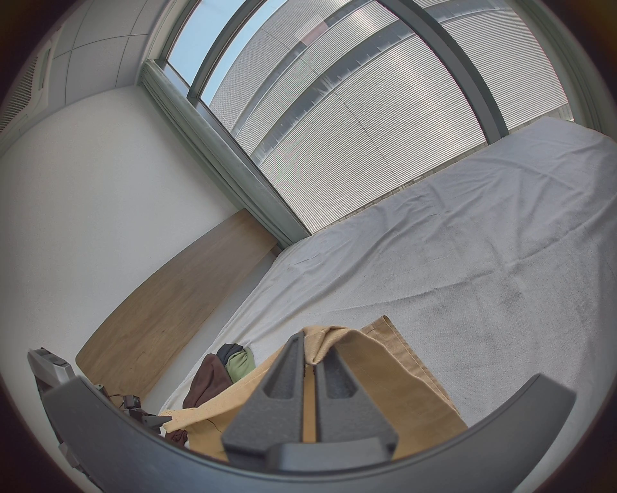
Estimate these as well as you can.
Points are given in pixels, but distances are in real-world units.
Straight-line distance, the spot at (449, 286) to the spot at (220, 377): 24.0 in.
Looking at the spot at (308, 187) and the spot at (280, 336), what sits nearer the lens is the spot at (280, 336).
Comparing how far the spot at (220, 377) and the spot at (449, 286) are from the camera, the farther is the spot at (220, 377).
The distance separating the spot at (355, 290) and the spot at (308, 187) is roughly 34.2 in.
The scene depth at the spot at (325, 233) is 39.5 in.
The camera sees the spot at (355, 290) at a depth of 16.4 in.
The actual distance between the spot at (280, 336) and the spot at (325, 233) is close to 26.6 in.
